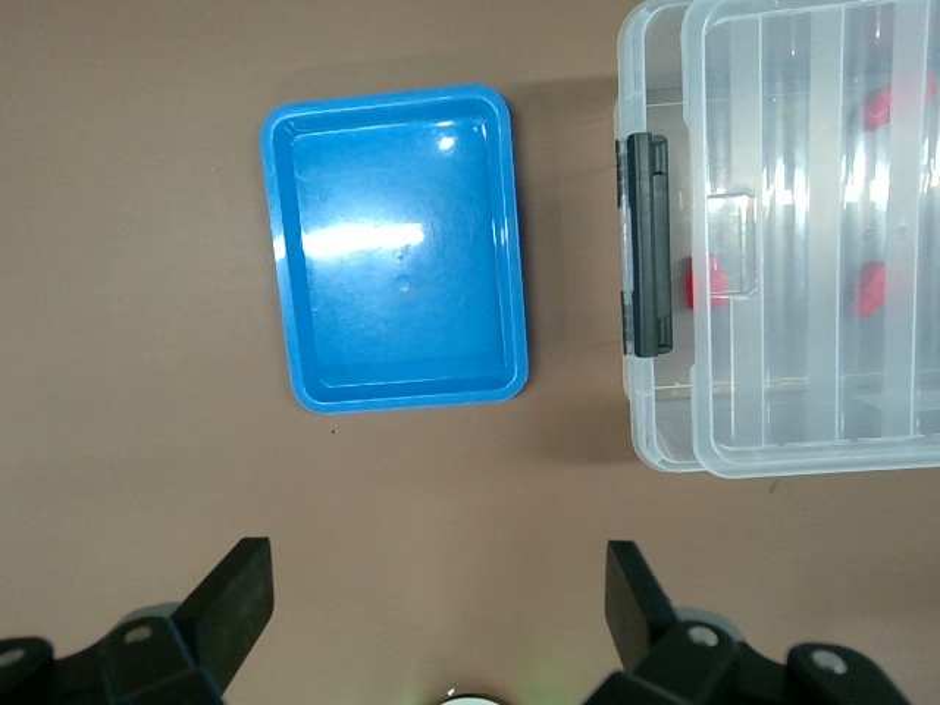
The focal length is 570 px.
width of the blue tray at (392, 187): 10.3 in
camera range to the blue tray at (392, 187): 24.5 in
